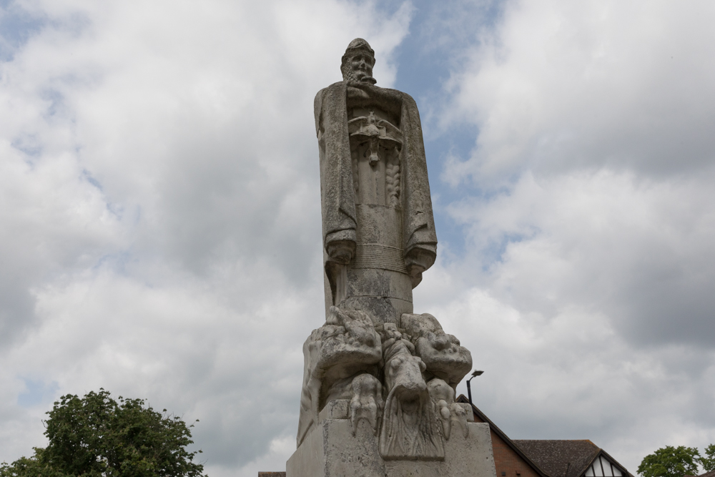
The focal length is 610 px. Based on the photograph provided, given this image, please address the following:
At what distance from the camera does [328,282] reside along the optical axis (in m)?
6.59

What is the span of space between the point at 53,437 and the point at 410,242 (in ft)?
64.1

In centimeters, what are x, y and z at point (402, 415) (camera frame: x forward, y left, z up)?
(486, -36, -142)

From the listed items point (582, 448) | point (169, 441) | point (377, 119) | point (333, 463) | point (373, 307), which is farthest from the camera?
point (582, 448)

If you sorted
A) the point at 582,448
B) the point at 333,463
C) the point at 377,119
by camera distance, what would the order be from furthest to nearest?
the point at 582,448 > the point at 377,119 > the point at 333,463

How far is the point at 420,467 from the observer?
4750mm

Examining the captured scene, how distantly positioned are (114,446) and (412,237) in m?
18.7

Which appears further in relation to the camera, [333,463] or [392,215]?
[392,215]

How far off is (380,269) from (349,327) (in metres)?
1.04

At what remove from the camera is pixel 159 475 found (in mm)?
21031

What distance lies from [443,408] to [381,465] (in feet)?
2.28

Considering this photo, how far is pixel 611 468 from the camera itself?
1193 inches

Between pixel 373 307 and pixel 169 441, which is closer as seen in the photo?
pixel 373 307

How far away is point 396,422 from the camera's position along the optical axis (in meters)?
4.80

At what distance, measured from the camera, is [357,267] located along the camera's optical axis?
6.11m

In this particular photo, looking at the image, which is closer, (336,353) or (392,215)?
(336,353)

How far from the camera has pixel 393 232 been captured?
6.43 m

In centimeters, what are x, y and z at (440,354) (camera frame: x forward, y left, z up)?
(534, -73, -102)

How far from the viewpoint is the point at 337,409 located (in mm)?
4848

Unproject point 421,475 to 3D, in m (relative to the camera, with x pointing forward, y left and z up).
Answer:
(4.72, -0.50, -1.85)

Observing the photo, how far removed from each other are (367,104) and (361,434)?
389 centimetres

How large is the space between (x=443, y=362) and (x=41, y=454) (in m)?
21.7

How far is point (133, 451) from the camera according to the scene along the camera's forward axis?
20734mm
